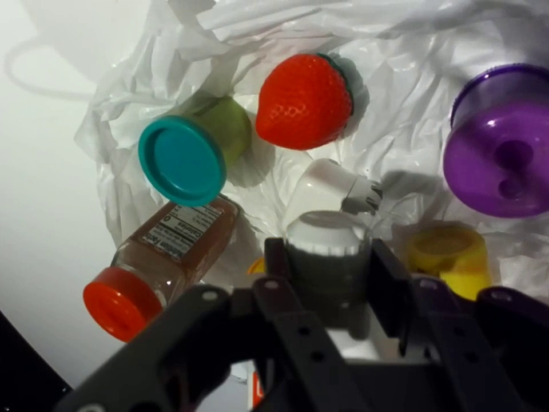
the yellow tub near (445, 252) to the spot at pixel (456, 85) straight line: 3.1 inches
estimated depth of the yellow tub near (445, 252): 8.4 inches
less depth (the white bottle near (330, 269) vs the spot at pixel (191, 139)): the white bottle near (330, 269)
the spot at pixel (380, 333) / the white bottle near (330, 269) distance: 1.3 inches
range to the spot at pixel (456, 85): 7.8 inches
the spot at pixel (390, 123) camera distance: 8.5 inches
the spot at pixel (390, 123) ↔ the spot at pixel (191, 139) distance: 4.0 inches
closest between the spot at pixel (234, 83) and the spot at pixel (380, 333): the spot at pixel (380, 333)
